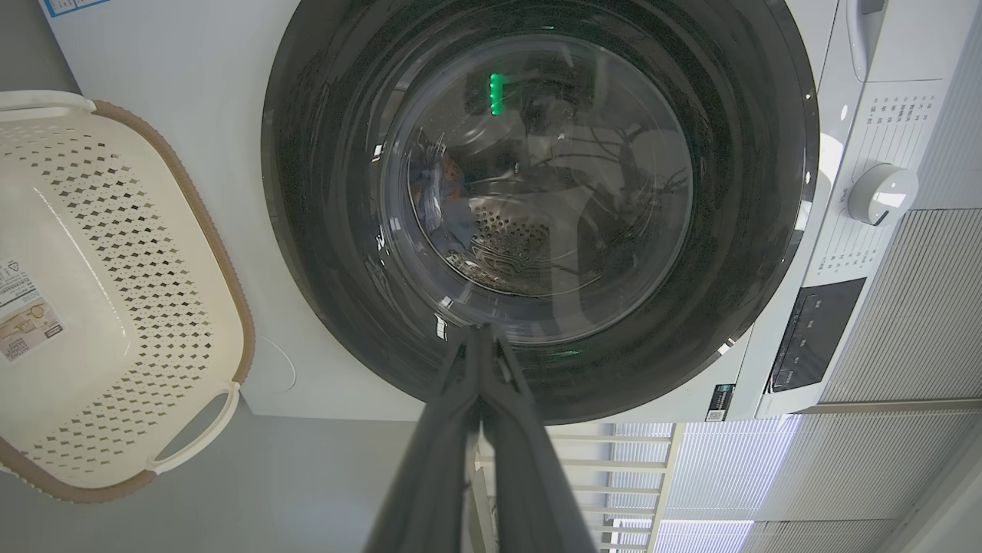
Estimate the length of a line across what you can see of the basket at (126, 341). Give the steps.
Actual span ≈ 30.0 cm
Endpoints: (126, 111), (126, 493)
Apparent span = 493 - 111 = 382 px
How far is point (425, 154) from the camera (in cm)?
35.1
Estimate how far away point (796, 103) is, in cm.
25.3
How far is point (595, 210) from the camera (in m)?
0.362
